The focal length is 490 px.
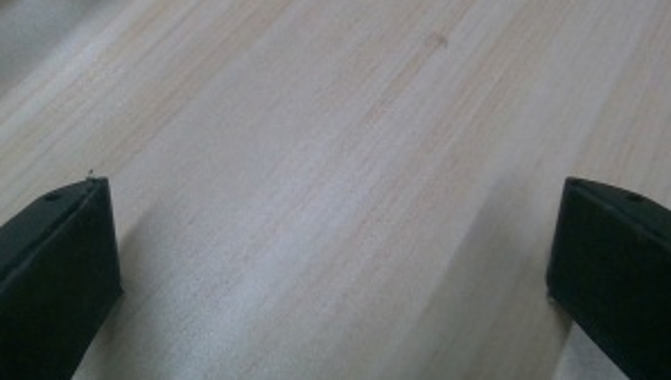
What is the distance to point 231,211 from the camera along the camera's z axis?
0.111m

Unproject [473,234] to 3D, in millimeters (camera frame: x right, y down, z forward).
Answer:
(31, 10, 116)

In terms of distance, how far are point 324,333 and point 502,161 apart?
6.1 centimetres

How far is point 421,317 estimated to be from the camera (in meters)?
0.106

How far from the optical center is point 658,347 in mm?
75

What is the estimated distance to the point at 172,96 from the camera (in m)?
0.121

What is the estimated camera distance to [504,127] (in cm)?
12.9

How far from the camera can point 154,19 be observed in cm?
13.0

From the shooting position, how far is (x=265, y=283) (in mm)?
105

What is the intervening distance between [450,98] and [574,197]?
51mm

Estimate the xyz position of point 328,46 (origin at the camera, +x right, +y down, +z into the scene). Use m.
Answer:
(-0.002, -0.039, 0.134)

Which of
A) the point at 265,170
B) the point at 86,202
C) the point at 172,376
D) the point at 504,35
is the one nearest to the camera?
the point at 86,202

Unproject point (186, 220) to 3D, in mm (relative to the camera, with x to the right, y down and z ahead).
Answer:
(-34, 7, 109)

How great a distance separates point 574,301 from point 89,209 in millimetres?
85

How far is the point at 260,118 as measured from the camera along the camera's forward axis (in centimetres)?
12.2

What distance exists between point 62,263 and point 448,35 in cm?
11.6

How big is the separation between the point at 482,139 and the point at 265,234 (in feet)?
0.196

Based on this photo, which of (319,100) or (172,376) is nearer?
(172,376)

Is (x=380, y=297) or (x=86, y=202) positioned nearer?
(x=86, y=202)

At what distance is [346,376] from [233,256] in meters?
0.034

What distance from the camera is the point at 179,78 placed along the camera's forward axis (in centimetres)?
12.4

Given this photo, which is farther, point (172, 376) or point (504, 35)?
point (504, 35)

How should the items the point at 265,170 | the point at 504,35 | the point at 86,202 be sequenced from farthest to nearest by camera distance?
the point at 504,35 > the point at 265,170 > the point at 86,202
